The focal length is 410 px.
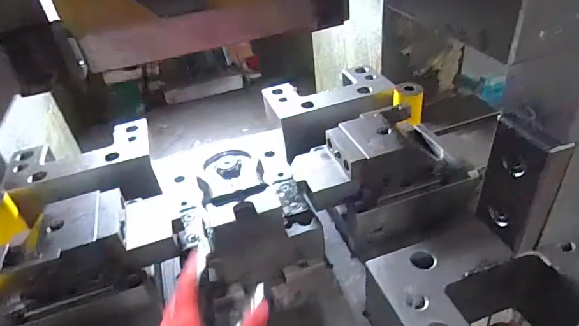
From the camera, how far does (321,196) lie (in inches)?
22.29

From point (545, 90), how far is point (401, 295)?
0.26 metres

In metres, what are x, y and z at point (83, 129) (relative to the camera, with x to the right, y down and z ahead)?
(-0.951, -0.155, 1.878)

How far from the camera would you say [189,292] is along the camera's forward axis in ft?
1.01

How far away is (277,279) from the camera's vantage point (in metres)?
0.57

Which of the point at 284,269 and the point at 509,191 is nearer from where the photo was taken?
the point at 509,191

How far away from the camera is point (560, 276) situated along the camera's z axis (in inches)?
16.93

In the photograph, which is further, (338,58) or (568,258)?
(338,58)

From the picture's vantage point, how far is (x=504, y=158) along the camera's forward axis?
0.949 feet

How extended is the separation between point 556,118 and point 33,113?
1155 mm

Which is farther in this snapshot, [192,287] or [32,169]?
[32,169]

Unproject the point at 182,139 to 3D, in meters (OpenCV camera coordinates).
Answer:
(-0.400, -0.087, 1.518)

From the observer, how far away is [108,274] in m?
0.49

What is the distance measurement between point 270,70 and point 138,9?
1778mm

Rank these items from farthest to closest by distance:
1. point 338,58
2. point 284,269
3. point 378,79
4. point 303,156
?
point 338,58
point 378,79
point 303,156
point 284,269

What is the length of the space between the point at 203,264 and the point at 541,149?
26.0 centimetres

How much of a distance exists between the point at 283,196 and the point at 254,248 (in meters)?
0.09

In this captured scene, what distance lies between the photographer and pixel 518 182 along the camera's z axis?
0.28 meters

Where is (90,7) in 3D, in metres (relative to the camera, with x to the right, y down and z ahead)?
(-0.151, -0.118, 0.308)

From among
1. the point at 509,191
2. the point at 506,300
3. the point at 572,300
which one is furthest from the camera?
the point at 506,300

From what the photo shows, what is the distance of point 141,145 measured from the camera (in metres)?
0.72

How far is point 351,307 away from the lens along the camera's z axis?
53.2cm

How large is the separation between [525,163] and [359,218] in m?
0.32
